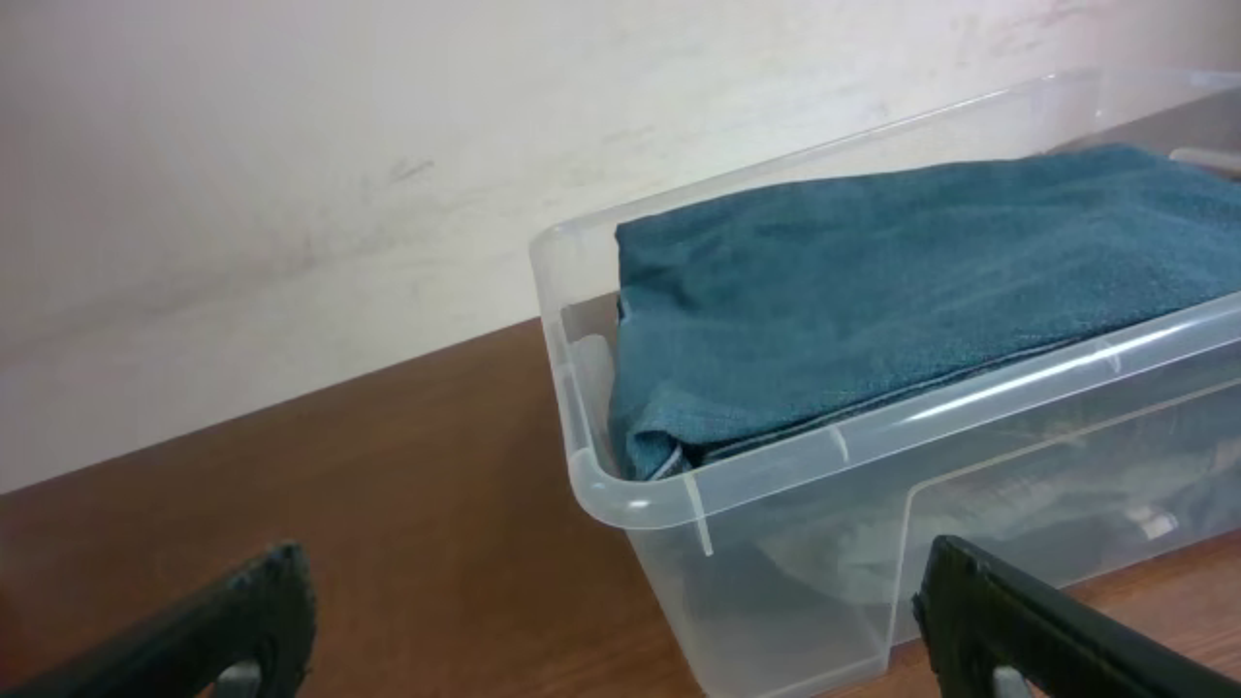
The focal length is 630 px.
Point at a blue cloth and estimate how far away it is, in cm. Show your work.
Location: (828, 293)
Edge pixels: (618, 358), (1197, 170)
Apparent size = √((1197 − 618)² + (358 − 170)²) = 609 px
Physical size ≈ 29.0 cm
Depth = focal length × physical size ÷ apparent size = 630 × 29.0 ÷ 609 = 30.0 cm
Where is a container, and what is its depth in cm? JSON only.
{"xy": [1061, 458], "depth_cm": 20.5}
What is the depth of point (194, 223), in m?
0.52
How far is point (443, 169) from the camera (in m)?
0.55
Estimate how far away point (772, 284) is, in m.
0.34
